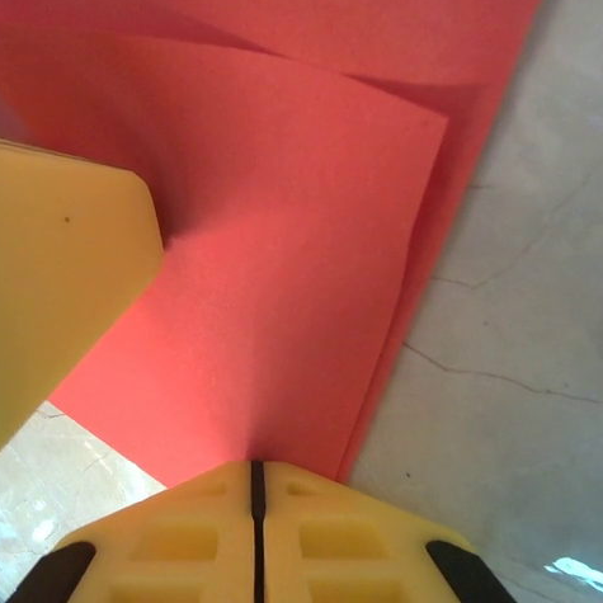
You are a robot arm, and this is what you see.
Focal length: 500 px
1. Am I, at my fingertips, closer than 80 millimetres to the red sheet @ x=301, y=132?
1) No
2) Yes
2
